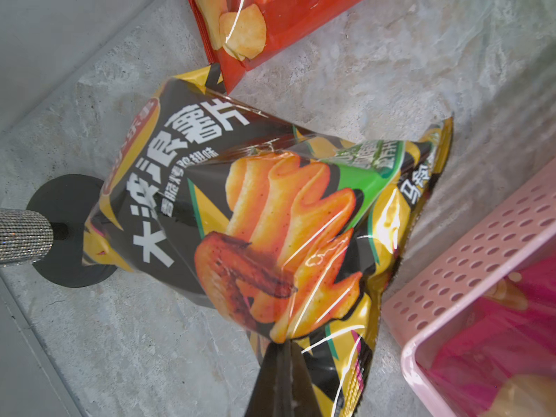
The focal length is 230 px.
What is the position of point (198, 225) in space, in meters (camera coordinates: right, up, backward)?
(-0.035, -0.007, -0.104)

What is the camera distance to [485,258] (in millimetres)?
159

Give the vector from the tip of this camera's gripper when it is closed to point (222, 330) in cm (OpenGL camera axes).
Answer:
(-6.0, -6.3, -14.3)

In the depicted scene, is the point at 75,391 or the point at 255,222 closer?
the point at 255,222

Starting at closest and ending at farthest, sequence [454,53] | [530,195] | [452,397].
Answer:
1. [452,397]
2. [530,195]
3. [454,53]

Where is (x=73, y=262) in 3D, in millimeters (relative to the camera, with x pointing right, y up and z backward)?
(-206, -52, -243)

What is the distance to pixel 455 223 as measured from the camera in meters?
0.214

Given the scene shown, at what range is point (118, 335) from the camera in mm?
248

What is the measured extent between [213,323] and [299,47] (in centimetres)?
27.4

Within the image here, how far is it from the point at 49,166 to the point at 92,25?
0.145m

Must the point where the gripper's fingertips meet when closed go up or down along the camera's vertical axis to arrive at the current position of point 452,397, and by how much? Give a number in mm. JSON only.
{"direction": "down", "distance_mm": 56}

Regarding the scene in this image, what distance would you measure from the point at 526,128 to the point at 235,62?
0.274m

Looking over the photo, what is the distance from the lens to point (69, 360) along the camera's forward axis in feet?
0.830

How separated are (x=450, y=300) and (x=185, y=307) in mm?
233

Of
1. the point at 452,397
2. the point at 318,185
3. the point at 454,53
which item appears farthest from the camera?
the point at 454,53

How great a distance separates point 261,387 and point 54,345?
1.036ft

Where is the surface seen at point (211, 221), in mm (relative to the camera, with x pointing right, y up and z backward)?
(-28, -6, -101)

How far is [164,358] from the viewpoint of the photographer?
0.241 metres

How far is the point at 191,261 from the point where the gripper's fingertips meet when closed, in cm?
5.5

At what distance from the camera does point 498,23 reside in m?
0.214

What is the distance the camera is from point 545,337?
0.139 metres

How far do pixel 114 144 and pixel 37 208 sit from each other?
3.57 inches

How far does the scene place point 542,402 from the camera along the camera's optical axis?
11.8 cm

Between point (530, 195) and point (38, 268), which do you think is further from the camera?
point (38, 268)

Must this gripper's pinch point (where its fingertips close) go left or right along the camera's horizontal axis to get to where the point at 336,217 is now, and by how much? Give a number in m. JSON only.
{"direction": "right", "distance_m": 0.018}

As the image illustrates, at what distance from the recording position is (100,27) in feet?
0.830

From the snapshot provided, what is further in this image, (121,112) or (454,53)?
(121,112)
